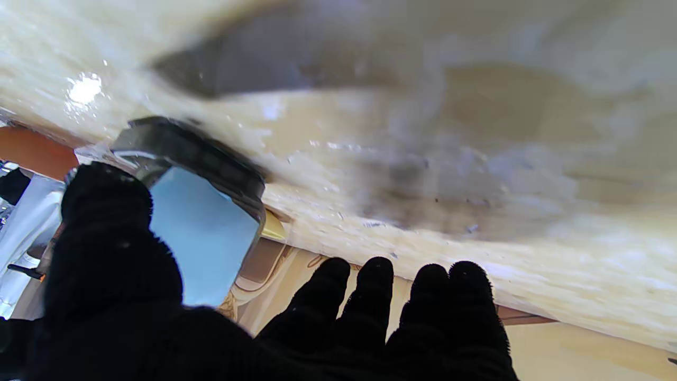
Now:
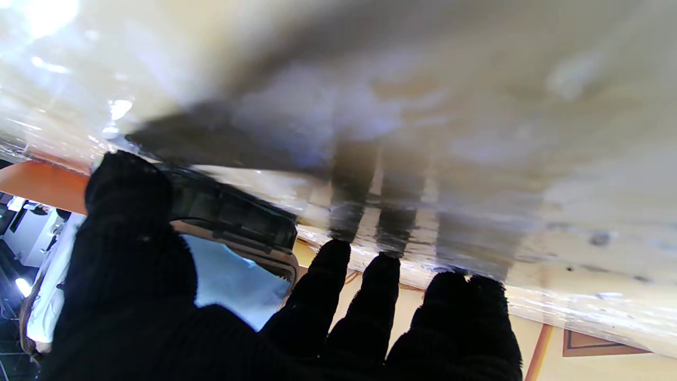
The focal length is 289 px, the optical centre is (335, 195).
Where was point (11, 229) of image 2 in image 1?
out of view
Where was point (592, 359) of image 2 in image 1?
[512, 328]
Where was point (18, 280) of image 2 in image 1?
out of view
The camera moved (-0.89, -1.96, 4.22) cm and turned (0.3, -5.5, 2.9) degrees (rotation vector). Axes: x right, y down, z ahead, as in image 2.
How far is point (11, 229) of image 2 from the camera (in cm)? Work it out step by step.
Match in image 1: out of view, so can't triangulate
Depth by eye ≈ 220.3 cm
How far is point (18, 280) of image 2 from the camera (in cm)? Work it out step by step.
Match in image 1: out of view, so can't triangulate
Depth by eye ≈ 212.9 cm
